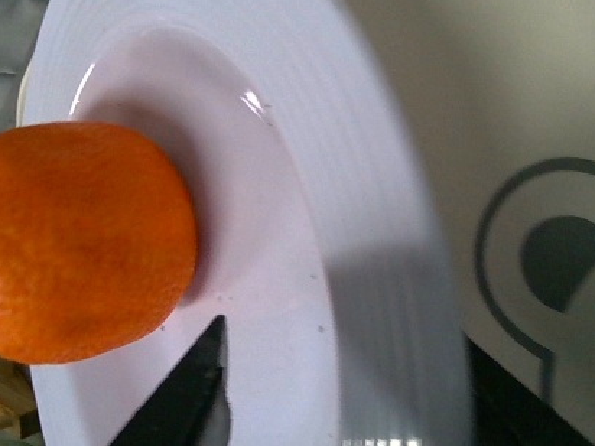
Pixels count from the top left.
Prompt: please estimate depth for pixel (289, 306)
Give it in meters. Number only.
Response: 0.152

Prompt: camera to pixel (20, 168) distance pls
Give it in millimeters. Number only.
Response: 145

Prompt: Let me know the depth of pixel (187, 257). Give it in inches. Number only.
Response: 6.7

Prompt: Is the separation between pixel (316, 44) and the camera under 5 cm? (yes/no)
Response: no

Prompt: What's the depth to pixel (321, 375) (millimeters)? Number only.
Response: 144

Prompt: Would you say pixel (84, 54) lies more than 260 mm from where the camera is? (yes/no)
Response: no

